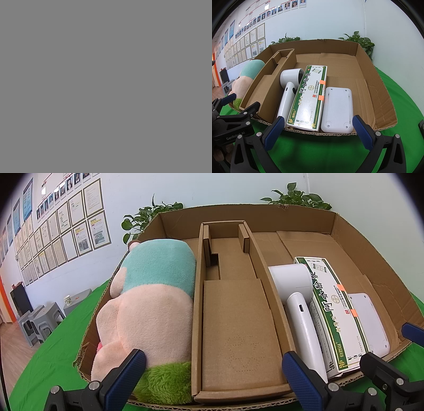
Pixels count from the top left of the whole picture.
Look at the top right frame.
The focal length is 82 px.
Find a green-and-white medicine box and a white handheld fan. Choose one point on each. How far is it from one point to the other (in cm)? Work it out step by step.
Green-and-white medicine box: at (308, 97), depth ≈ 20.8 cm
White handheld fan: at (288, 90), depth ≈ 22.3 cm
Offset across the image ≈ 6.2 cm
Depth offset = 22.3 - 20.8 = 1.5 cm
Straight-line distance = √(offset across the image² + depth offset²) = √(6.2² + 1.5²) = 6.4 cm
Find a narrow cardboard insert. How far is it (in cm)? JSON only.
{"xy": [265, 85], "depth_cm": 22.2}
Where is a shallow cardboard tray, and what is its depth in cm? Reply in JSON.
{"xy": [382, 85], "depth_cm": 17.1}
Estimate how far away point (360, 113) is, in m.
0.208
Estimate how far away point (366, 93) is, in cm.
24.8
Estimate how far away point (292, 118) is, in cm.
17.7
